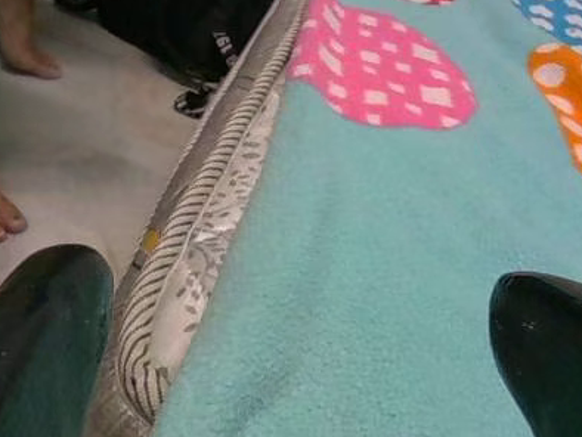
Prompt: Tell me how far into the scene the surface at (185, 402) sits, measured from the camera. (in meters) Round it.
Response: 0.17

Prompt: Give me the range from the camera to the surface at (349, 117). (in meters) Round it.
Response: 0.30

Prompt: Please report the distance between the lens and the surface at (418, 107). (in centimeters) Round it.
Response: 33

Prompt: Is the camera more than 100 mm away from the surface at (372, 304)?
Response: yes

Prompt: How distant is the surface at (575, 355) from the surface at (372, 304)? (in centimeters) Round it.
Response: 14

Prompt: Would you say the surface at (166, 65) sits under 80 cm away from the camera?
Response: no

